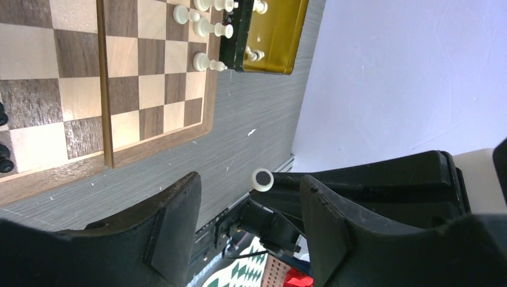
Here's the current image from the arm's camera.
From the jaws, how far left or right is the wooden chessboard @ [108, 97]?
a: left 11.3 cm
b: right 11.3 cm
a: left 11.3 cm
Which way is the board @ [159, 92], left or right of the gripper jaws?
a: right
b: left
b: left
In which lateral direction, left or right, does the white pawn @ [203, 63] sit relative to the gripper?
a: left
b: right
a: left
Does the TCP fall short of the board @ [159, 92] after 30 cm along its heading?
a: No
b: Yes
a: No
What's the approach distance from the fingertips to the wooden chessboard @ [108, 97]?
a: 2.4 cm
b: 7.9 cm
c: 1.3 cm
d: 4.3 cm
b: 7.9 cm
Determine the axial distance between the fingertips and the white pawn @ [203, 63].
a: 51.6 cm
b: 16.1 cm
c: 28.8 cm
b: 16.1 cm
